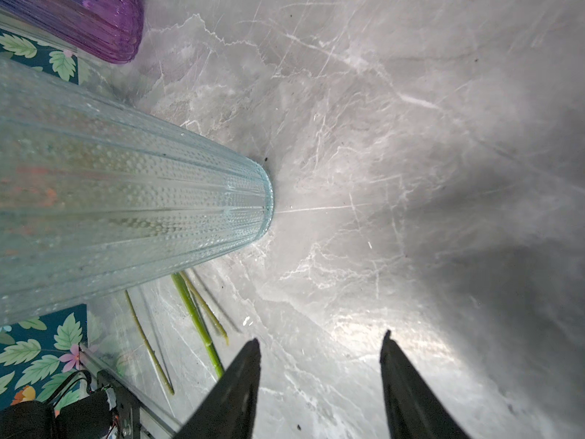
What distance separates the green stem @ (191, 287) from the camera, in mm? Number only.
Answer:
266
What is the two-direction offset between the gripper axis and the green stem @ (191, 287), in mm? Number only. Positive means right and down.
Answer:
(-134, 101)
